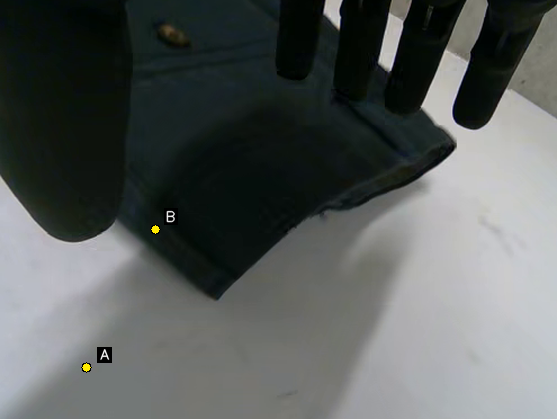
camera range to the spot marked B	18 cm.
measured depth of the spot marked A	13 cm.
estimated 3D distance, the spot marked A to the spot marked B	6 cm.
